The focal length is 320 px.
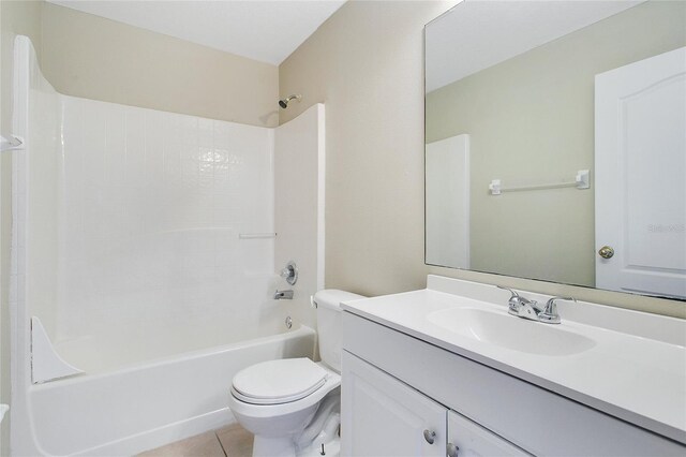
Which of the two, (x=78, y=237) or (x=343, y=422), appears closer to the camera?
(x=343, y=422)

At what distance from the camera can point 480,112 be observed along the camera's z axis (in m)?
1.19

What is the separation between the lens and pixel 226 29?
2.09 meters

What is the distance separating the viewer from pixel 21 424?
1.34 m

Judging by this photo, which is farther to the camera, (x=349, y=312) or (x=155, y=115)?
(x=155, y=115)

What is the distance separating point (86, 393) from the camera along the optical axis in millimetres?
1438

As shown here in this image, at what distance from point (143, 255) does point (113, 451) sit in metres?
1.05

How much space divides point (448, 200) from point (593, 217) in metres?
0.48

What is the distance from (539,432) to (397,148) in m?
1.17

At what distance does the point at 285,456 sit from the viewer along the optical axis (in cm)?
138

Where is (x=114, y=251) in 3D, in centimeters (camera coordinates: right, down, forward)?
(-140, 14, 198)

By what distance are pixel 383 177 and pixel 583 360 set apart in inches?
42.5

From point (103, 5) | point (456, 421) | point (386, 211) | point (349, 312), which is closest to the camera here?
point (456, 421)

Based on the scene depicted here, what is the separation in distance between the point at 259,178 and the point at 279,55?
0.94m

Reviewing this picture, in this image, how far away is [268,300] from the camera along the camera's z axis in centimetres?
246

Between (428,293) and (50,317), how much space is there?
1957 mm

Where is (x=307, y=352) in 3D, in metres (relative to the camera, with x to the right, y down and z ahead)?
(-0.22, 0.75, 1.96)

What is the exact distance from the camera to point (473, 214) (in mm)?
1208

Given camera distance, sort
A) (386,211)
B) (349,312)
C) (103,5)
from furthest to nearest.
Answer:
(103,5), (386,211), (349,312)

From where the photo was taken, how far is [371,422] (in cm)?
96

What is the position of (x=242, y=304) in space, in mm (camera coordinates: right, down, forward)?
(-739, 557, 2375)

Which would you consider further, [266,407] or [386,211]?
[386,211]

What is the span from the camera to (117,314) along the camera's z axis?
77.9 inches
